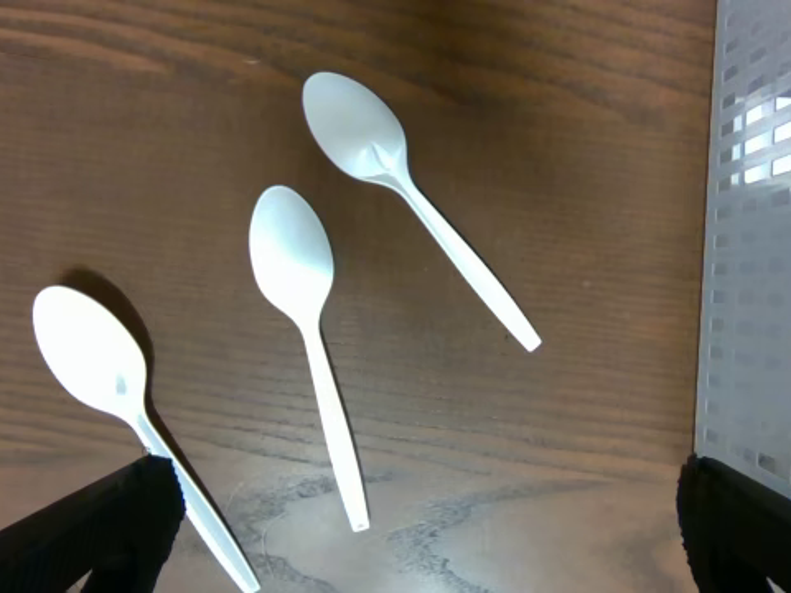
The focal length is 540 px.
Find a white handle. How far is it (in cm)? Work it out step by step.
Position in the image: (332, 412)
Endpoints: (309, 329), (362, 529)
Span in pixels = sqrt((362 - 309)^2 + (529 - 329)^2) = 207 px
Actual span ≈ 10.1 cm
Depth = focal length * actual span / span in pixels = 540 * 10.1 / 207 = 26.3 cm
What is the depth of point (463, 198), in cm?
26.0
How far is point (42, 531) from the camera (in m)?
0.07
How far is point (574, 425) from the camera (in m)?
0.27
